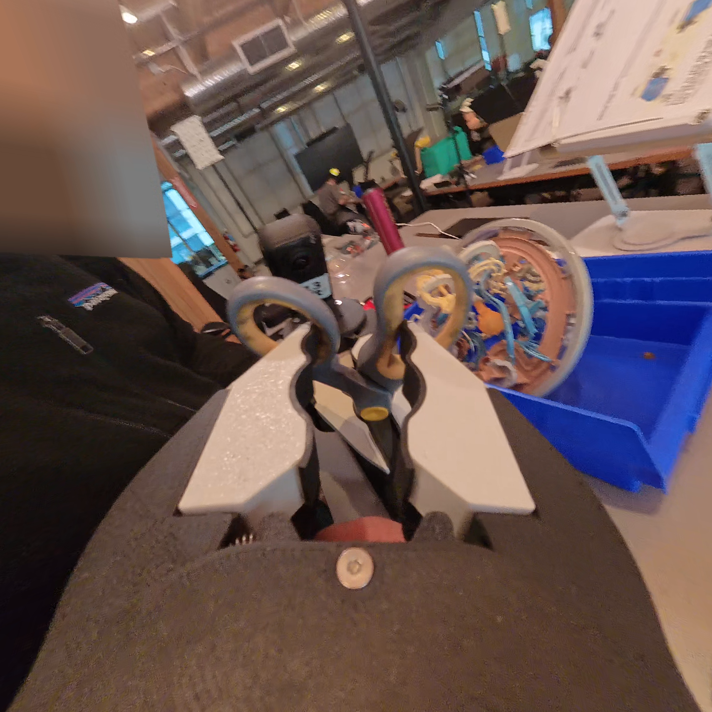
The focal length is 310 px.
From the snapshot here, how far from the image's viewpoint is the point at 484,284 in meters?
0.332

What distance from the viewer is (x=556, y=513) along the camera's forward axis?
61mm

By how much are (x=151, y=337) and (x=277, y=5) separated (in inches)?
240.24

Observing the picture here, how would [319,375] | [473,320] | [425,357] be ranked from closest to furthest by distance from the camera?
1. [425,357]
2. [319,375]
3. [473,320]

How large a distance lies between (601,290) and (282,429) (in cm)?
41.3

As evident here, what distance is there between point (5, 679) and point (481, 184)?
2863 mm

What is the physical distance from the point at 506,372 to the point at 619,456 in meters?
0.111

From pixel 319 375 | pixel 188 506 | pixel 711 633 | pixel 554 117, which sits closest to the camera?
pixel 188 506

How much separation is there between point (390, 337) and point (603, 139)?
0.499 meters

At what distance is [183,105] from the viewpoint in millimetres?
4525

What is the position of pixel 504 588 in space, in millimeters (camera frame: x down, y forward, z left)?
(36, 47, -23)

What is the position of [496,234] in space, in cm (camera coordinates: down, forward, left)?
(-13.9, 35.4, -16.1)

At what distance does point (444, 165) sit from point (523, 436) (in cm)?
376.6

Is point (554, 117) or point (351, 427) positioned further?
point (554, 117)

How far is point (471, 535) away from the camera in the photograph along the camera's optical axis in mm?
65

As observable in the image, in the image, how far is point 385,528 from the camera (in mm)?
315

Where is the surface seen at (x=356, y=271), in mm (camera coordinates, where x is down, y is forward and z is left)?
(-278, 1025, 0)

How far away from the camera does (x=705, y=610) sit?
0.622 feet

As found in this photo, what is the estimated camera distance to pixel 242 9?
12.552 ft

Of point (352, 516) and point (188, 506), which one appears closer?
point (188, 506)

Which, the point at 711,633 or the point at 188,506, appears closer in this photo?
the point at 188,506

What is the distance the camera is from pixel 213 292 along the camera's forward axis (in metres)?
2.727

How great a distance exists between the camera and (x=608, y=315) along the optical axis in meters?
0.357
